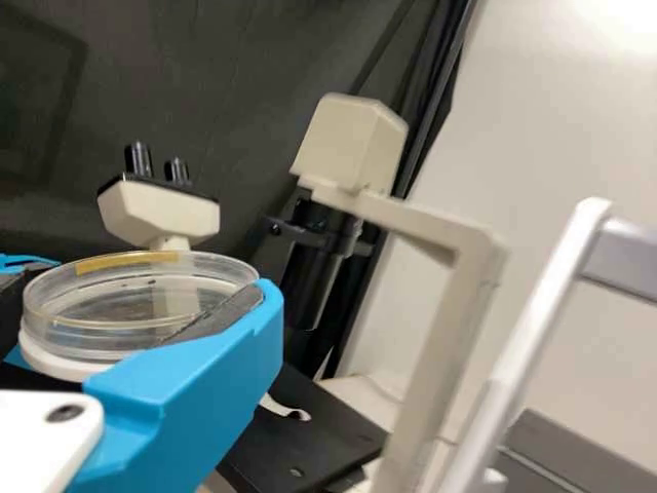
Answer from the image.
Operator: Please report the distance between the lens and the spot at pixel column 626, row 161. Report lengths in meters. Round it.
Robot: ~0.95m
Operator: How far into the scene is the spot at pixel column 351, row 21, counting from the camera? Report lengths in meters. Round it.
Robot: ~1.03m
Operator: How much extra depth does the spot at pixel column 488, row 30 have over the spot at pixel column 608, row 155? Report lengths in meters. Round it.
Robot: ~0.18m
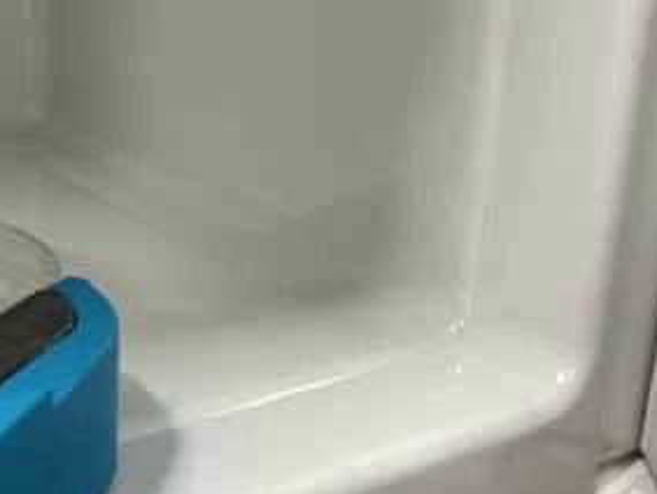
Operator: Please report the distance between the lens and the spot at pixel column 50, row 129. Report lengths in meters. Round it.
Robot: ~0.37m
Operator: How far into the scene is the spot at pixel column 474, row 117, counting from the camera? Report lengths in meters. Round it.
Robot: ~0.23m
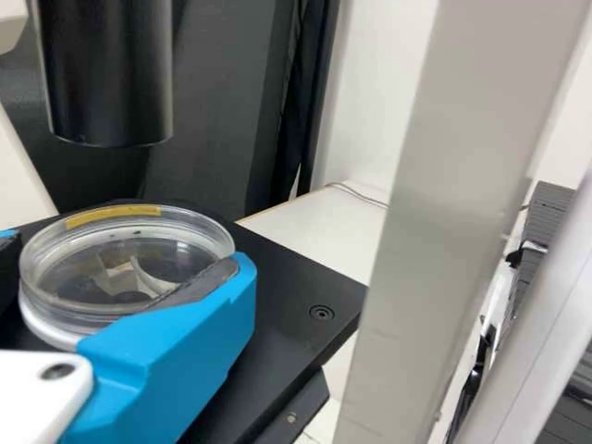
Operator: Please report the distance between the lens and the spot at pixel column 570, row 302. Report lengths in meters. Round it.
Robot: ~0.14m
